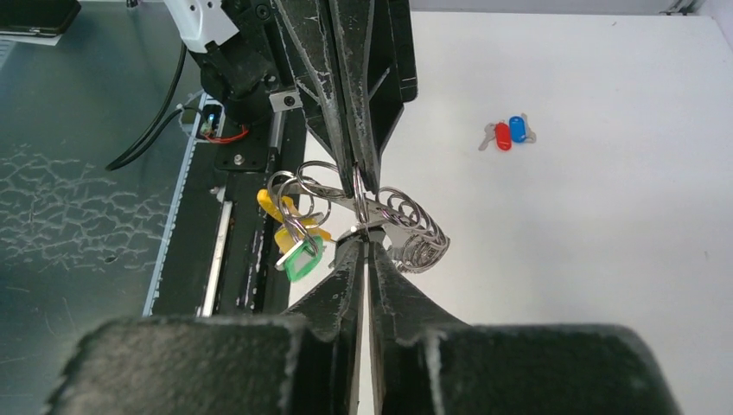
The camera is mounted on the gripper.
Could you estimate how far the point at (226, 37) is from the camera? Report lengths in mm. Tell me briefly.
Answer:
From where the picture was taken, the point at (226, 37) is about 407mm away.
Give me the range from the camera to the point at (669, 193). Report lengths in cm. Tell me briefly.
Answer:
In this image, the depth of the point at (669, 193) is roughly 50.4cm.
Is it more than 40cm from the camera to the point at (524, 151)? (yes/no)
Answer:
Yes.
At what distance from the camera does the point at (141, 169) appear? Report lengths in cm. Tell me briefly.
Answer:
The camera sees the point at (141, 169) at a depth of 50.9cm.
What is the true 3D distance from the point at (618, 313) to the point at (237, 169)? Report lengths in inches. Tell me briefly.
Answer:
The distance separating the point at (618, 313) and the point at (237, 169) is roughly 20.1in.
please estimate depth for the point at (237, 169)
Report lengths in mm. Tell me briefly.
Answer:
Seen from the camera, the point at (237, 169) lies at a depth of 505mm.
